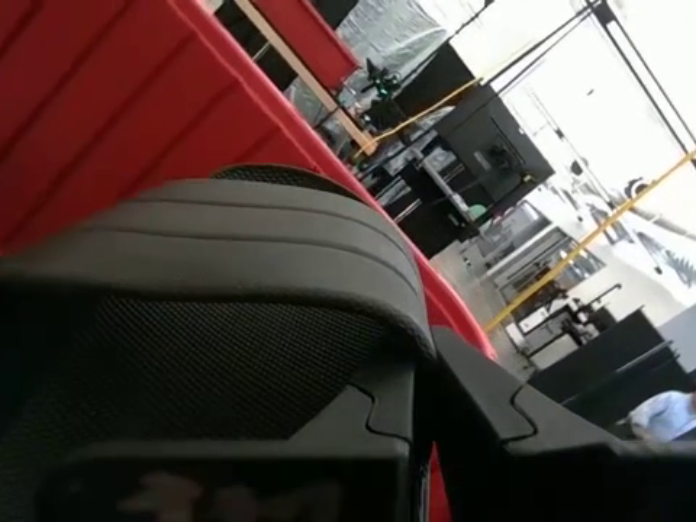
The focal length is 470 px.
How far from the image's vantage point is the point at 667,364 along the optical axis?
15.049 ft

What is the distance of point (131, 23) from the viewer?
250 mm

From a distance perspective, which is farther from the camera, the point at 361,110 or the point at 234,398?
the point at 361,110

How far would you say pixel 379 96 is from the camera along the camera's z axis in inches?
104.54

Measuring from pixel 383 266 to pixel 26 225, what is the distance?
27.8cm

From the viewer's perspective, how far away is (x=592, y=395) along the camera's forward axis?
4.829 metres

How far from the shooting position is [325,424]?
0.202 ft

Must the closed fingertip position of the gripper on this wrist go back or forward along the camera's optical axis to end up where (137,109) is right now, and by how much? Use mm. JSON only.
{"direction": "forward", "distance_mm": 156}

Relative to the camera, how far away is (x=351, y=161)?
2.319m

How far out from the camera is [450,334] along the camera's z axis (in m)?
0.098

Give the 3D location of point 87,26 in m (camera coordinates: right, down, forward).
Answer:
(-0.137, -0.124, 0.253)

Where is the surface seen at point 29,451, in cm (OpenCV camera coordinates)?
(-6.8, 4.1, 10.3)

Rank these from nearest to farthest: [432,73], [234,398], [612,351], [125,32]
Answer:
[234,398], [125,32], [432,73], [612,351]

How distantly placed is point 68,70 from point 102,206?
76 millimetres

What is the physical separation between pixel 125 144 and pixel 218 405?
8.51 inches

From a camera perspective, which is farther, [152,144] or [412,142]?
[412,142]

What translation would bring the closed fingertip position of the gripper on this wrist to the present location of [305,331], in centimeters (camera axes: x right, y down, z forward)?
(-2.6, -0.2, 0.2)

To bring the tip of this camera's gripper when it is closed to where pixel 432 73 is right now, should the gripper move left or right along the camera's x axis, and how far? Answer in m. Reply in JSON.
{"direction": "right", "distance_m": 0.517}

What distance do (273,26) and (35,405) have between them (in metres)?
2.249

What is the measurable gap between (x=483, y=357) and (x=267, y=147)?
209 mm

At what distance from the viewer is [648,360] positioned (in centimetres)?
463.7

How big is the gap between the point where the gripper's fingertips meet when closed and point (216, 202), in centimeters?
5.8

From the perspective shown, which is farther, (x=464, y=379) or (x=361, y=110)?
(x=361, y=110)

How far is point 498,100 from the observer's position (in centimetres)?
229.4

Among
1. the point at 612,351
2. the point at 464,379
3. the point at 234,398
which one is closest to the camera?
the point at 464,379

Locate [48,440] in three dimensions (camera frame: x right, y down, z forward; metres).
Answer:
(-0.065, 0.039, 0.104)

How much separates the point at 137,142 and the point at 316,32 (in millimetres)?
2102
